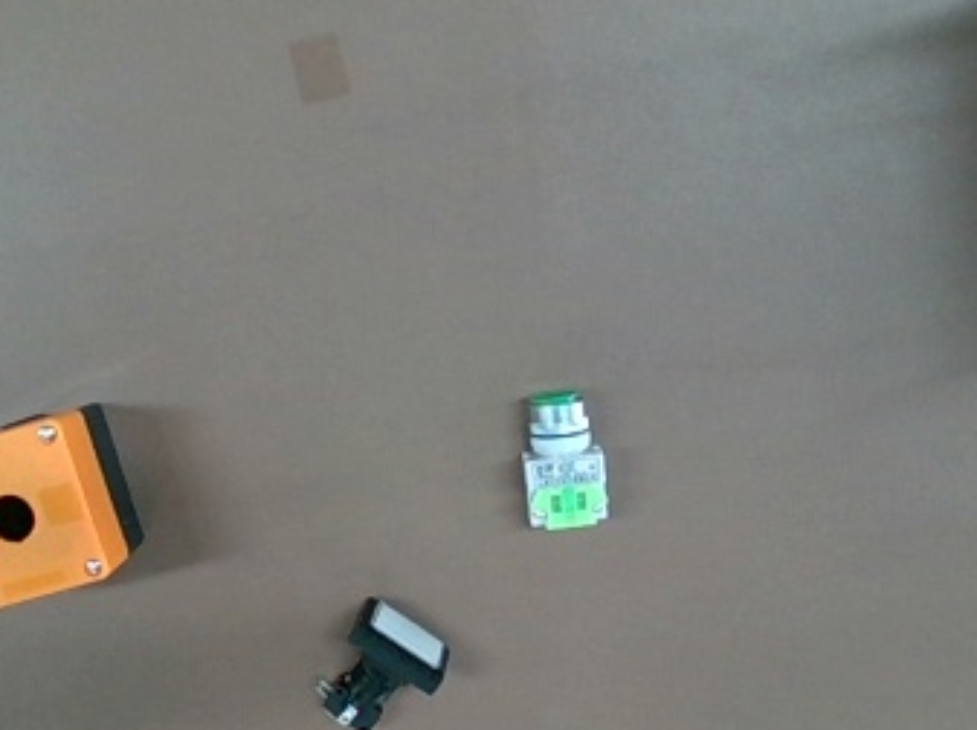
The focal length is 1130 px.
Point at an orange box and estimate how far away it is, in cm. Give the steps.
Pixel: (27, 499)
Endpoints: (5, 430), (59, 590)
Size in the image = sqrt((59 - 5)**2 + (590 - 430)**2) = 169 px
Real size ~ 7.5 cm
Distance from the camera = focal length * real size / size in the image = 1130 * 7.5 / 169 = 50.1 cm
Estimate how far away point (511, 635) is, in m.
0.572
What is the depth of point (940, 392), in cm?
54.6
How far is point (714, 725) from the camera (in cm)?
57.6
